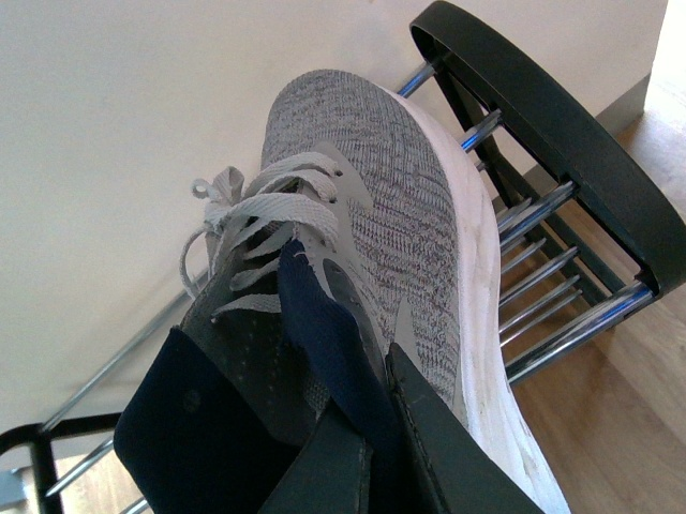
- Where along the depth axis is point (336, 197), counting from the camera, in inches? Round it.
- 5 in
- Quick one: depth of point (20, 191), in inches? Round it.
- 10 in
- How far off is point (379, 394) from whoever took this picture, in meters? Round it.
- 0.07 m
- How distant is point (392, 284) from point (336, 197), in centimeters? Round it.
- 3 cm
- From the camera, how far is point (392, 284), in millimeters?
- 127 mm
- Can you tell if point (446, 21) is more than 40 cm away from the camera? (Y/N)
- N
